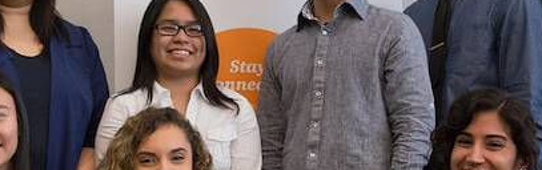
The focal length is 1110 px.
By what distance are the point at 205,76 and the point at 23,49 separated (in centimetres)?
51

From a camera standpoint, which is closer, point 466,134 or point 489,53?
point 466,134

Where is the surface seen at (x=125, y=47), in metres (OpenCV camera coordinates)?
(-0.44, -0.11, 3.33)

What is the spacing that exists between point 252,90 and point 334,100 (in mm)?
485

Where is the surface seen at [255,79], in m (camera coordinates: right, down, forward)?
(-0.05, -0.02, 3.40)

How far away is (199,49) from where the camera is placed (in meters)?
3.02

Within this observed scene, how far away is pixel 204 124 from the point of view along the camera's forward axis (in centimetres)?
298

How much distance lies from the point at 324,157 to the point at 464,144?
1.41 feet

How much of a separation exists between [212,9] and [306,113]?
57 centimetres

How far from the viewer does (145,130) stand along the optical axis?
275 cm

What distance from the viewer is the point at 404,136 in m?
2.90

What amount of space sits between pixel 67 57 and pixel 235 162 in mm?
534

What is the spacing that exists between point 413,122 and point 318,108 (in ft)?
0.83

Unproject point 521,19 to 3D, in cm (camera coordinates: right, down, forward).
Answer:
(67, -18, 306)

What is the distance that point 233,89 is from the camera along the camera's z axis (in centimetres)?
337

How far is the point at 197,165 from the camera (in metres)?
2.80

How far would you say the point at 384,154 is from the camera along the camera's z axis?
295cm

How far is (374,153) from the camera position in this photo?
2.94 metres

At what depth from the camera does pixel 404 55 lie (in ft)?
9.67

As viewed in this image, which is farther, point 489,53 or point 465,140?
point 489,53
